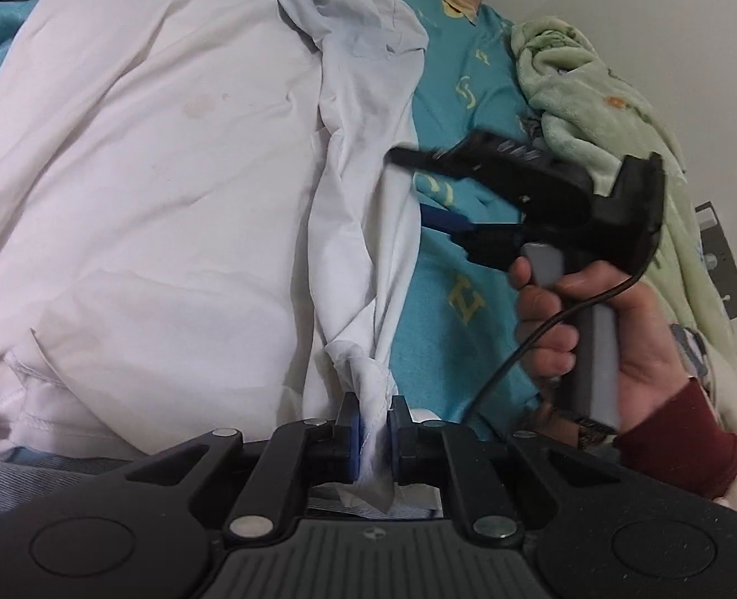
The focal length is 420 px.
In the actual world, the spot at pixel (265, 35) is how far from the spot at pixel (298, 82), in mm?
75
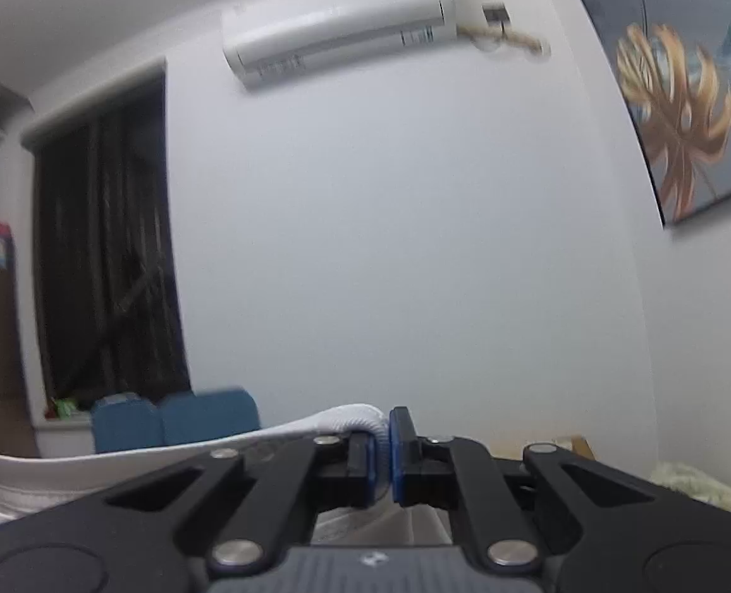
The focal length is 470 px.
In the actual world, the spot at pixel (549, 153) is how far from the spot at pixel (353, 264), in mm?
768
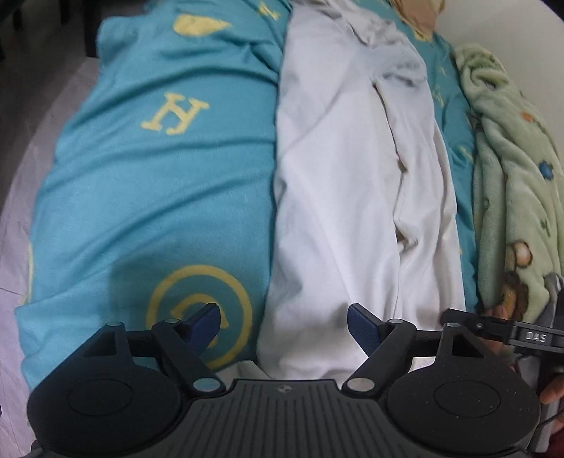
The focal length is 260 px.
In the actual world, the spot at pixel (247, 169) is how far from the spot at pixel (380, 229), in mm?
128
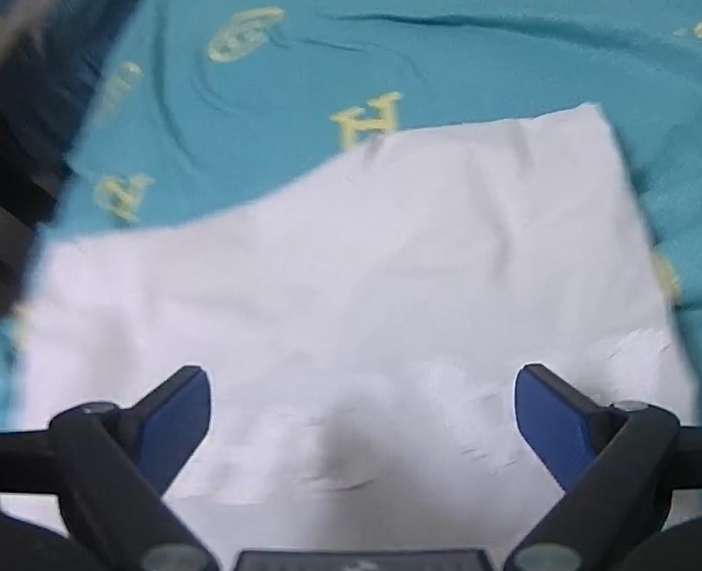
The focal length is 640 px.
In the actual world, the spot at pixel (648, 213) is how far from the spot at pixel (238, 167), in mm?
255
